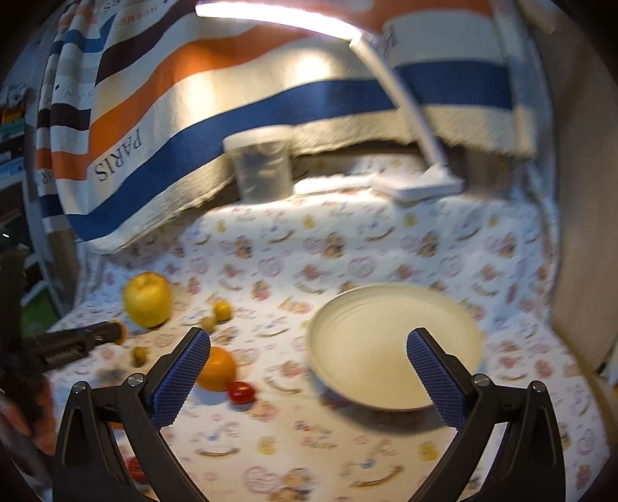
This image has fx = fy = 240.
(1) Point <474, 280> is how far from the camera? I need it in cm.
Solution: About 27.6cm
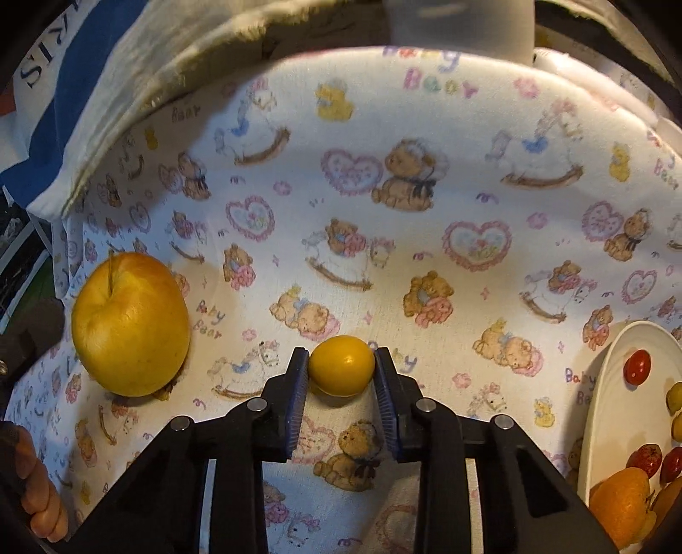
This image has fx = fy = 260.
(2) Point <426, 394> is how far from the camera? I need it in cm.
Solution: About 12.3cm
